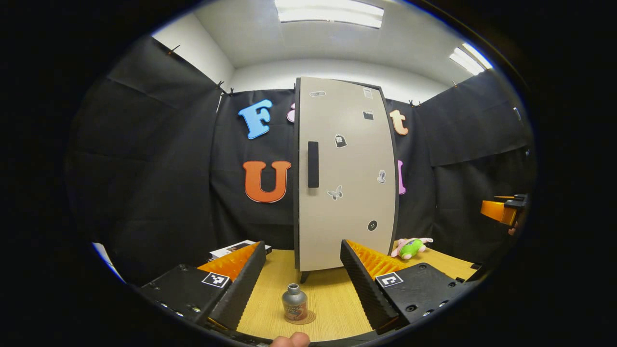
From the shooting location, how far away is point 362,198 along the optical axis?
461 mm

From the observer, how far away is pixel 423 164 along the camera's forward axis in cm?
101.1

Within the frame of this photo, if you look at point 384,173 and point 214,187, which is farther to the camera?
point 214,187

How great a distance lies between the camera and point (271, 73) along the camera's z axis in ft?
4.630

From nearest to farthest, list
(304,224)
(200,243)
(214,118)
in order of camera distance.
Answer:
(304,224), (200,243), (214,118)

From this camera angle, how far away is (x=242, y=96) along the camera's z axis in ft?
3.337

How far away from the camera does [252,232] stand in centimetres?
88.5

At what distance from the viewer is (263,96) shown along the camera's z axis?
1.046 m

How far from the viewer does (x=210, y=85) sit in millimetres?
797

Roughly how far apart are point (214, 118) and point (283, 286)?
1.203 m

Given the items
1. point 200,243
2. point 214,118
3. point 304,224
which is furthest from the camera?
point 214,118

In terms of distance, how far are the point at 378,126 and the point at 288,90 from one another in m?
0.923

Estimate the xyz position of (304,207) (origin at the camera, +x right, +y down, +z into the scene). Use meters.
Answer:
(-0.009, 0.105, 0.428)

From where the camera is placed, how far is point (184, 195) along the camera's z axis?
0.676m

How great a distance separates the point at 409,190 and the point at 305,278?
3.247 ft

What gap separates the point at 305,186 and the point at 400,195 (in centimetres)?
89.7

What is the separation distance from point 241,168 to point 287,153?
1.047ft

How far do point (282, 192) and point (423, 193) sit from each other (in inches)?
43.28

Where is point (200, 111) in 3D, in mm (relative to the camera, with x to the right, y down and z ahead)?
(-721, -484, 769)

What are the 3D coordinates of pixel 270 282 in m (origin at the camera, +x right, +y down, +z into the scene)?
(-0.154, 0.504, 0.478)

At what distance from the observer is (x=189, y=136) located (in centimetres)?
71.4

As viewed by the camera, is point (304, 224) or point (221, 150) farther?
point (221, 150)

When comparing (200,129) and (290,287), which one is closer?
(290,287)
